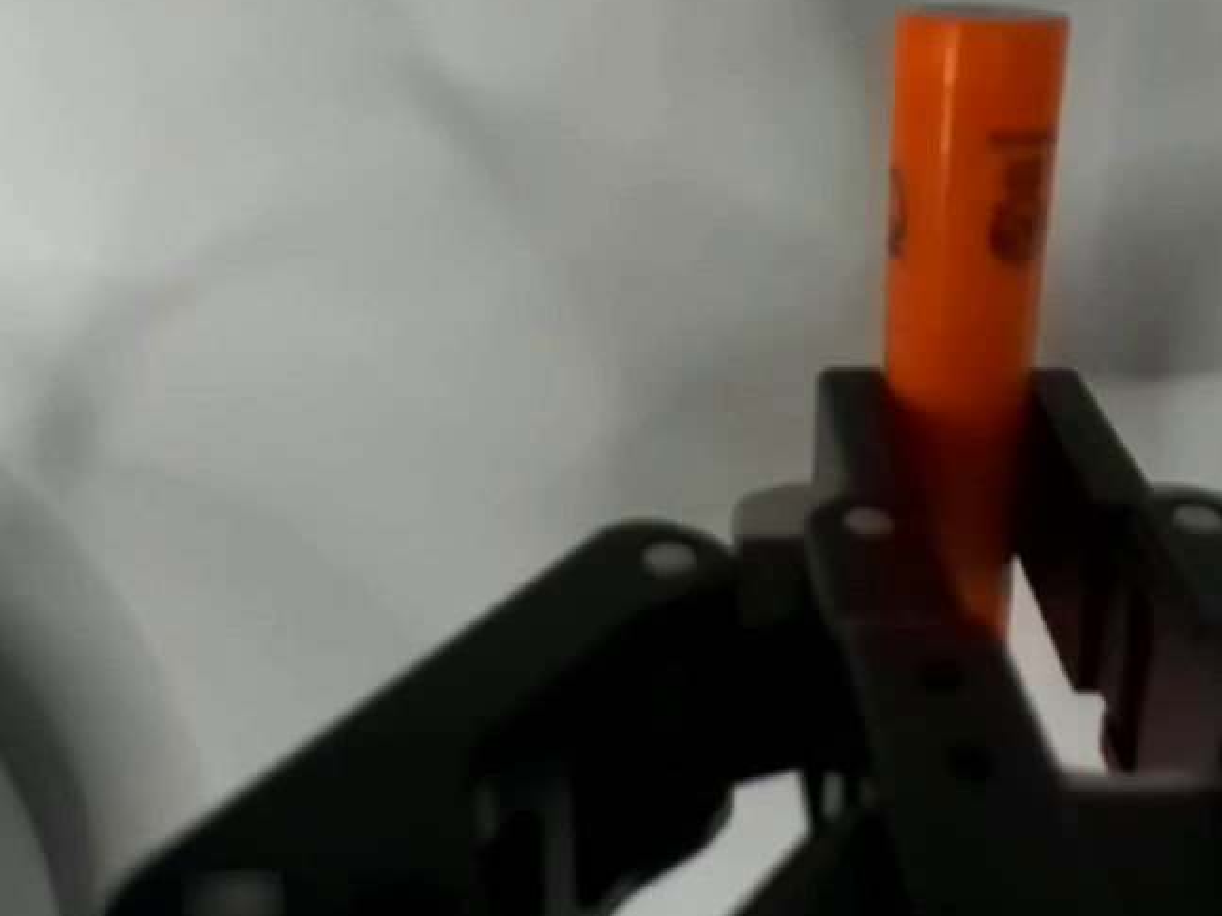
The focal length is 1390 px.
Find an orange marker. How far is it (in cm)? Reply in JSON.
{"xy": [973, 52], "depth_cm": 15.1}
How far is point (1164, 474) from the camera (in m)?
0.207
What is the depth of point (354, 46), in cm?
20.3
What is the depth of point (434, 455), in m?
0.219
